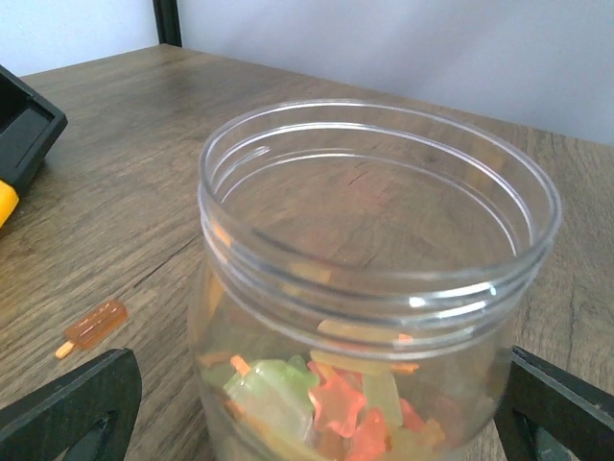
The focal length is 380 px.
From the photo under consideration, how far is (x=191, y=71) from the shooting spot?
0.533 metres

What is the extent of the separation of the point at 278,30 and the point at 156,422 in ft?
1.907

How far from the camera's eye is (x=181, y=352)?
17.9 centimetres

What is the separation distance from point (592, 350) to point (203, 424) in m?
0.198

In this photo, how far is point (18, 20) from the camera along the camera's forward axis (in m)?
0.481

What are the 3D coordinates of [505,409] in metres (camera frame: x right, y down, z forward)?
(0.045, 0.041, 0.087)

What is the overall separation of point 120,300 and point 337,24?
49.3 centimetres

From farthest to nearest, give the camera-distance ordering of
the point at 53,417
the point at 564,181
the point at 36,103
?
the point at 564,181
the point at 36,103
the point at 53,417

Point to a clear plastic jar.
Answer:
(379, 287)

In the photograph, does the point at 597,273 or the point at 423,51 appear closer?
the point at 597,273

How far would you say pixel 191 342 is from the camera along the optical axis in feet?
0.595

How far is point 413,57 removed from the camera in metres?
0.507

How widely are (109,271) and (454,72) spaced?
474 mm

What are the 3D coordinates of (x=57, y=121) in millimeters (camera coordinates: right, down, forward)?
(-202, -89, 296)

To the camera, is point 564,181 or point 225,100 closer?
point 564,181

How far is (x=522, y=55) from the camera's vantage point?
45.1cm

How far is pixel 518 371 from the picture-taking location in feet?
0.264

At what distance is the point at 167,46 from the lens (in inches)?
25.14
